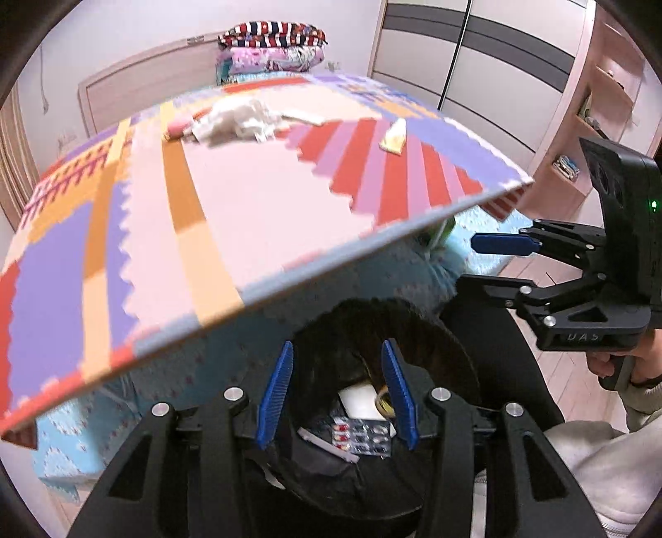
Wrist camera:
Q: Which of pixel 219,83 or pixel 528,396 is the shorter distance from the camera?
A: Pixel 528,396.
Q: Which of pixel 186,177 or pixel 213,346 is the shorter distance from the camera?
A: Pixel 186,177.
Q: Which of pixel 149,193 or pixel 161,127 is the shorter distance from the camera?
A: Pixel 149,193.
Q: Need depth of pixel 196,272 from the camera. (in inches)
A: About 5 inches.
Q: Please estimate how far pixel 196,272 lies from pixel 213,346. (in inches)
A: About 11 inches.
